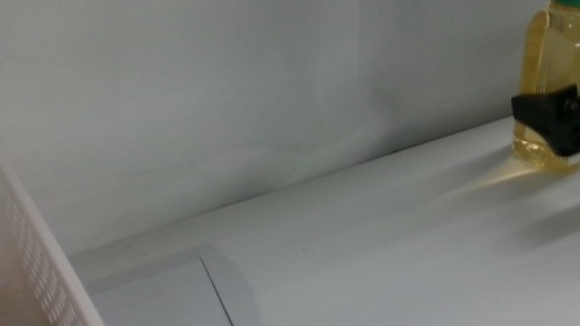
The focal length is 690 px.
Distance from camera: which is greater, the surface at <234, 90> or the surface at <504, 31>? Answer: the surface at <504, 31>
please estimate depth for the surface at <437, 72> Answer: 61.3 cm
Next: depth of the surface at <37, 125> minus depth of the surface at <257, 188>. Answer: -11.1 cm
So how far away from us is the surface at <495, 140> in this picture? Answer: 62.7 cm
